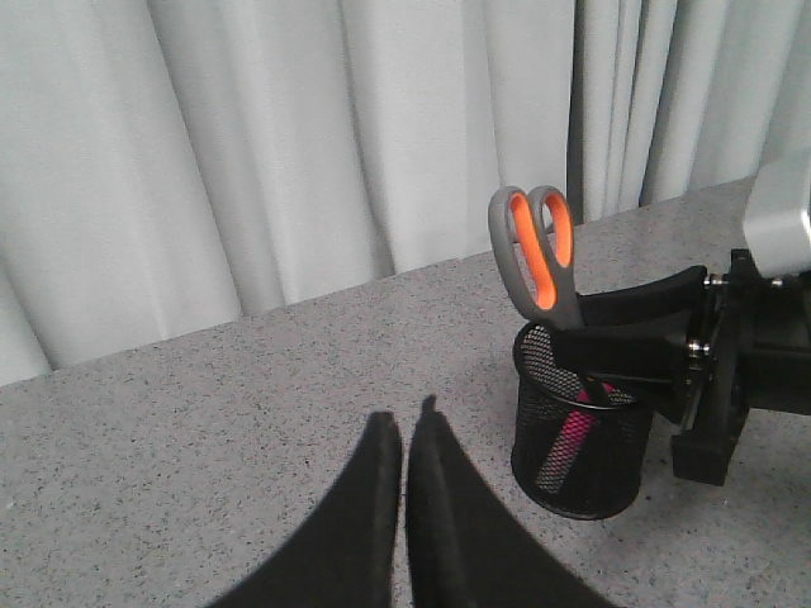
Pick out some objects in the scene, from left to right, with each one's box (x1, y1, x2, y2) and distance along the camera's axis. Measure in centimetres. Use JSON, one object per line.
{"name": "white curtain", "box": [0, 0, 811, 384], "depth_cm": 46.8}
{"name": "gray and orange scissors", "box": [488, 186, 583, 331], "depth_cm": 31.1}
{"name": "black mesh pen holder", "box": [512, 323, 653, 519], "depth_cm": 36.4}

